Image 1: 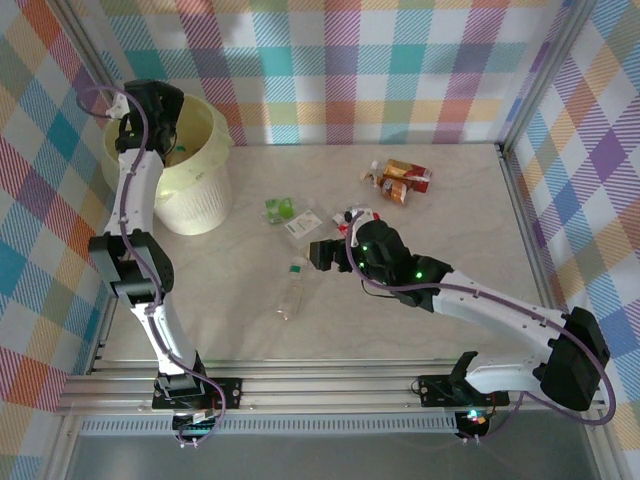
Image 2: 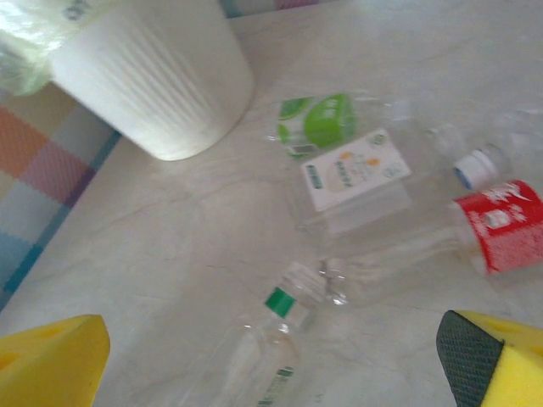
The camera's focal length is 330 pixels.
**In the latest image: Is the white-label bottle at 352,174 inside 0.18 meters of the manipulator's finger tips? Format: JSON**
{"estimate": false}

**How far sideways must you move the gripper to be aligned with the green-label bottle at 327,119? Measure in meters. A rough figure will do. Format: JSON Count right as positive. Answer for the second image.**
{"right_m": 0.06}

